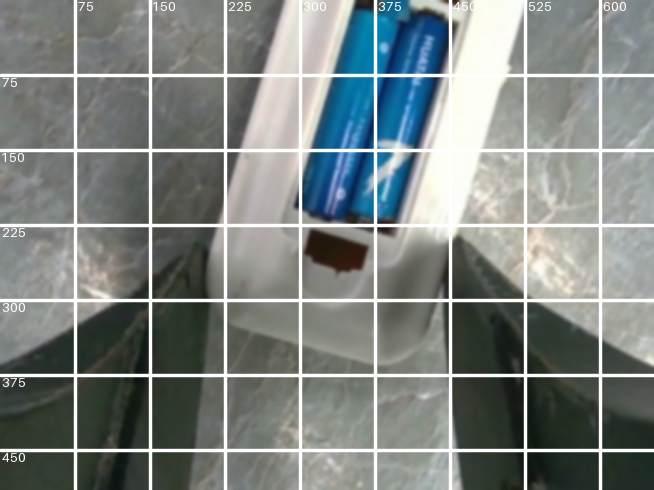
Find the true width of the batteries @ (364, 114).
2.2 centimeters

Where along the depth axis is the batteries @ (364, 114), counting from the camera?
13.7 centimeters

